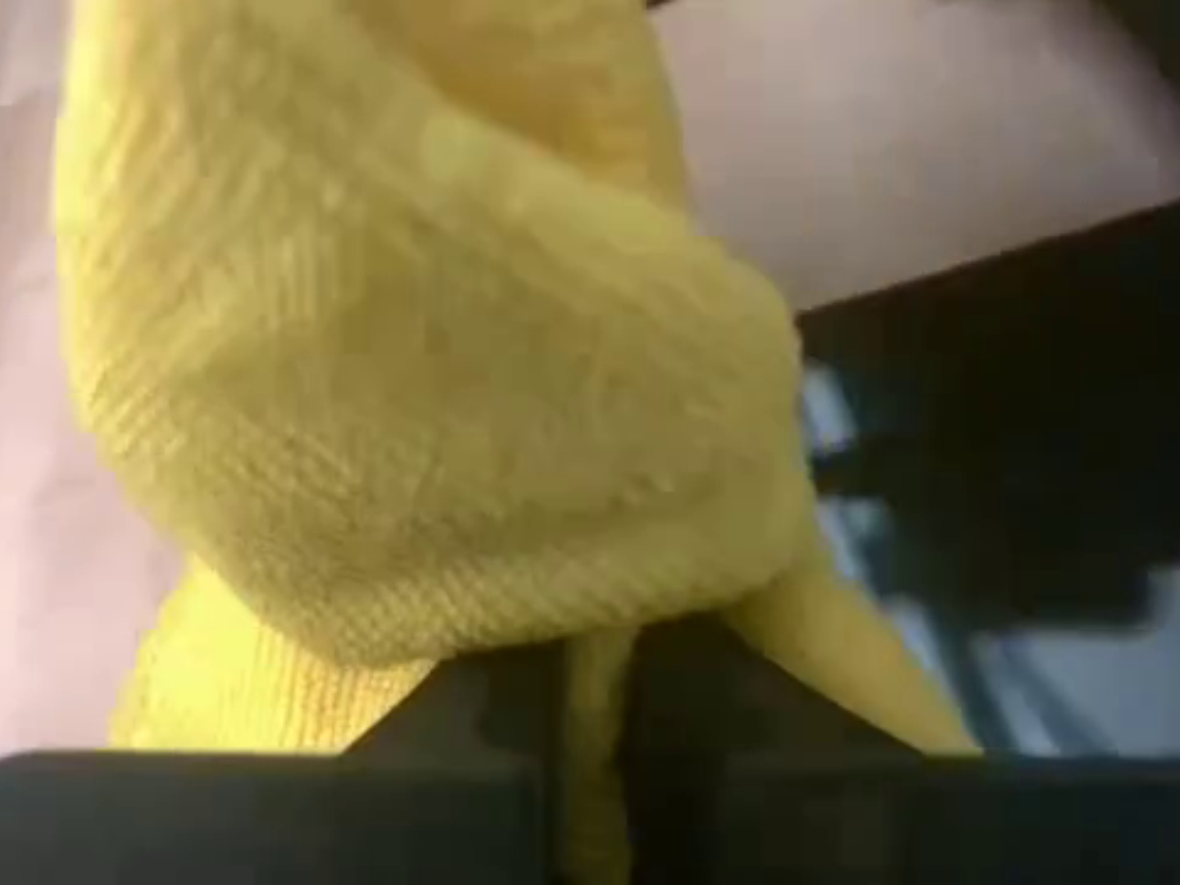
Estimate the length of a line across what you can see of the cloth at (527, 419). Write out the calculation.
Actual size ≈ 7.1 cm
Edge pixels: (117, 471), (798, 386)
Apparent size = √((798 − 117)² + (471 − 386)²) = 686 px
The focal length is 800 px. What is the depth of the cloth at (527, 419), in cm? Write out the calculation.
Depth = focal length × actual size ÷ apparent size = 800 × 7.1 ÷ 686 = 8.3 cm
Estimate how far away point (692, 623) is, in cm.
8.1
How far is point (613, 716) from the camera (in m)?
0.083
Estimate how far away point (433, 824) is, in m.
0.035
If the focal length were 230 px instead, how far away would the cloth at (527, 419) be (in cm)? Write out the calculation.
Depth = focal length × actual size ÷ apparent size = 230 × 7.1 ÷ 686 = 2.4 cm
